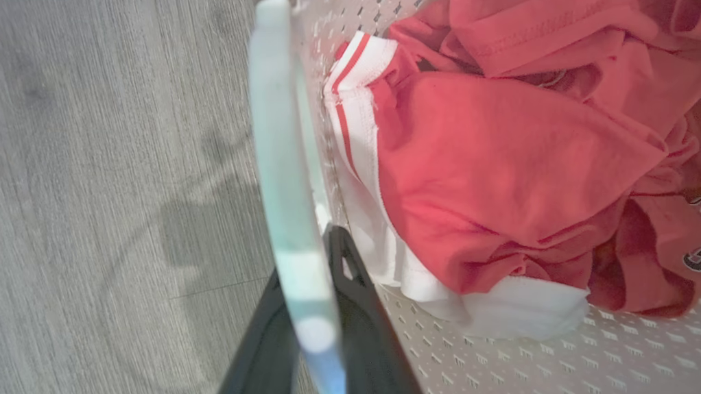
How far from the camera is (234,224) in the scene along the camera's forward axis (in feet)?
0.771

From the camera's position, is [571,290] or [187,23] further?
[187,23]

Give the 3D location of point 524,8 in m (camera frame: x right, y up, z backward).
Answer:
(0.076, 0.083, -0.148)

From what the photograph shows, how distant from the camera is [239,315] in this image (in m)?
0.241

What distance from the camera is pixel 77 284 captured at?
227 millimetres

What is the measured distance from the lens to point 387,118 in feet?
0.552

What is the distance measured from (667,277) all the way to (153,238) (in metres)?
0.315

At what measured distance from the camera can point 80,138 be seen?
22.0 cm

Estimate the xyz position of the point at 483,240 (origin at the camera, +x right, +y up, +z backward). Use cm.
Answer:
(6.8, -2.3, -17.7)

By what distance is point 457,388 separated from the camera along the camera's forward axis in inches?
6.46

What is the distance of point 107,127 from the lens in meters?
0.221

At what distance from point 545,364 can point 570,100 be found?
0.133m

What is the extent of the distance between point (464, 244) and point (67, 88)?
0.276m

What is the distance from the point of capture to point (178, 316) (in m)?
0.236

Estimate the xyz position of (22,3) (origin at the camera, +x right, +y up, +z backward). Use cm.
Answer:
(-22.8, 13.6, -20.9)

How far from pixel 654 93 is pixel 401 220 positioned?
137 mm

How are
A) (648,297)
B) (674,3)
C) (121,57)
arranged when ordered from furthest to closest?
(121,57) > (648,297) > (674,3)

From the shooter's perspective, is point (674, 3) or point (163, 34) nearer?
point (674, 3)

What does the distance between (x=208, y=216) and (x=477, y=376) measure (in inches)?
7.53

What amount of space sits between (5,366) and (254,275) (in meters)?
0.204

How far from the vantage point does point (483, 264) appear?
0.184 meters

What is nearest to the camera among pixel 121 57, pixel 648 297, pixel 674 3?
pixel 674 3

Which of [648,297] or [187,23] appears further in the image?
[187,23]
